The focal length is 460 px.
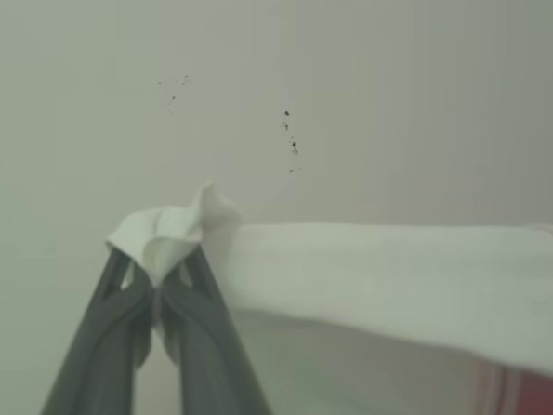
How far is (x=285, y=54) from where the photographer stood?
14.29 inches

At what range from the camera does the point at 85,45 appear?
336 mm

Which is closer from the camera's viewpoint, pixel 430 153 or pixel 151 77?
pixel 151 77

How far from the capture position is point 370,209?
1.247 feet

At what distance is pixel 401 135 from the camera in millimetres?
385

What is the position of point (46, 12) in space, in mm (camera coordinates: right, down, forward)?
(-189, -163, 342)

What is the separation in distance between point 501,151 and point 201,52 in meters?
0.253

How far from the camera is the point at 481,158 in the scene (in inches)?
15.83

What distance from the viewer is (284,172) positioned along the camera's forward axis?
363mm

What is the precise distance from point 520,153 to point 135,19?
0.328 meters

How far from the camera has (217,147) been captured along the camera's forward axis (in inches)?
13.81

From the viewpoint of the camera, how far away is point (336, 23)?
0.374 meters

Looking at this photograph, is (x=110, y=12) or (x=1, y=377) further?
(x=110, y=12)

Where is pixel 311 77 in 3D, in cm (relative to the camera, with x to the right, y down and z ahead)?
(2.6, -10.2, 36.8)

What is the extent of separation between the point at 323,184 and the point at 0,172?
0.249 m

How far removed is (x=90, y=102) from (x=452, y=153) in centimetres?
28.7

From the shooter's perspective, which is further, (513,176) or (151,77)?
(513,176)
